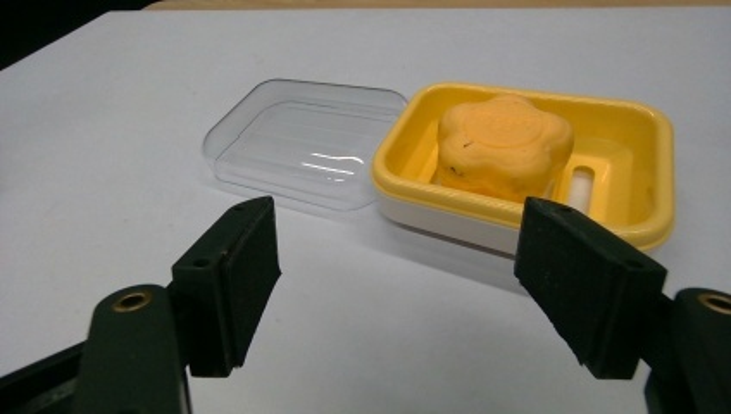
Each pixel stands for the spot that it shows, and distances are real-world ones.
- What is the distance between the spot at (361, 257) and the spot at (107, 181), measured point to point?
- 8.3 inches.
- Is the spot at (245, 314) further away from the camera than the flower-shaped orange soap? Yes or no? (Use unknown if it's out of view.)
- No.
- how far away is the yellow soap dish located at (642, 163) from the camera in this shot
(Use unknown if it's out of view.)
- 7.0 inches.
